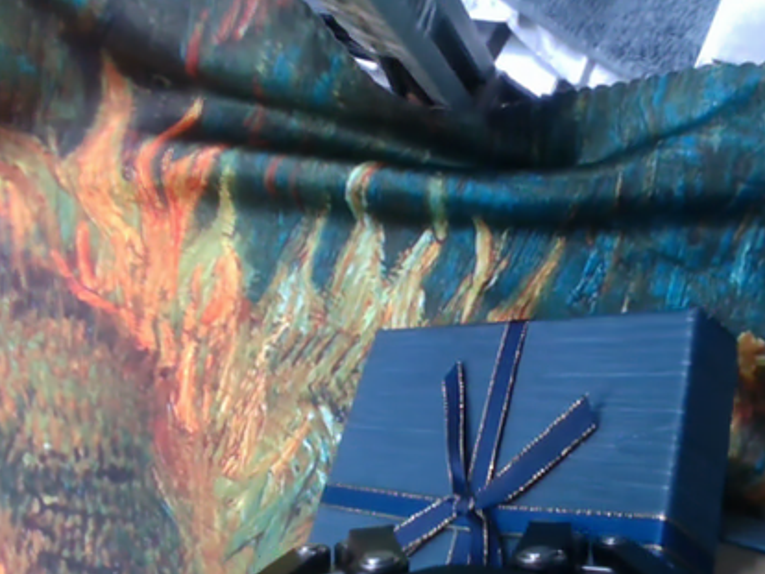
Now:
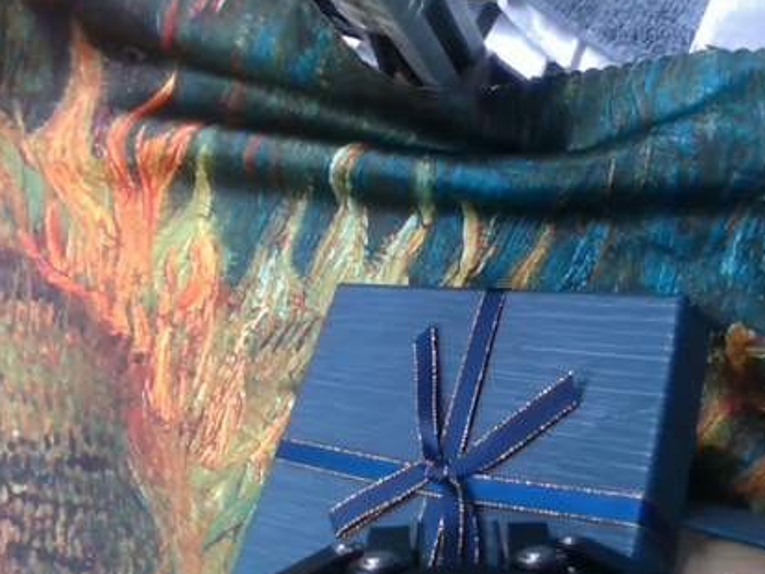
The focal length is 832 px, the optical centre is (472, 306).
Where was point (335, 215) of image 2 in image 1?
[352, 231]
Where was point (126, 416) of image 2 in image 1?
[152, 428]
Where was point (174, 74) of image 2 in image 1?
[199, 99]
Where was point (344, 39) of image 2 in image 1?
[358, 63]
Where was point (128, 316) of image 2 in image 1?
[155, 332]
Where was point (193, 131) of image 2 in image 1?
[216, 154]
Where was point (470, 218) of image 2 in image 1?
[482, 232]
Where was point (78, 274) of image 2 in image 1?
[107, 291]
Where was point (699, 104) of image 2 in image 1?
[705, 117]
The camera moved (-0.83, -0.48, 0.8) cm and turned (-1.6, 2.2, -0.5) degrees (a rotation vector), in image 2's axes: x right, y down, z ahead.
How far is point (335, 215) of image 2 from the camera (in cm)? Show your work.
In image 1: (352, 231)
Lens distortion: small
With the camera's turn undone = (352, 231) rotated by (1.6, -2.2, 0.5) degrees = (320, 206)
Parallax in x = 320 − 335 = -15 px
Pixels from centre = 320 − 472 = -152 px
Depth = (focal length × move right − pixels from centre × move ahead) / parallax = (832 × (-0.83) − (-152) × 0.8) / (-15) = (-690.56 − (-121.6)) / (-15) = -568.96 / (-15) = 37.9 cm
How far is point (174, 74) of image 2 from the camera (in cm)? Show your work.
In image 1: (199, 99)
Lens distortion: small
With the camera's turn undone = (199, 99) rotated by (1.6, -2.2, 0.5) degrees = (163, 69)
Parallax in x = 163 − 174 = -11 px
Pixels from centre = 163 − 472 = -309 px
Depth = (focal length × move right − pixels from centre × move ahead) / parallax = (832 × (-0.83) − (-309) × 0.8) / (-11) = (-690.56 − (-247.2)) / (-11) = -443.36 / (-11) = 40.3 cm
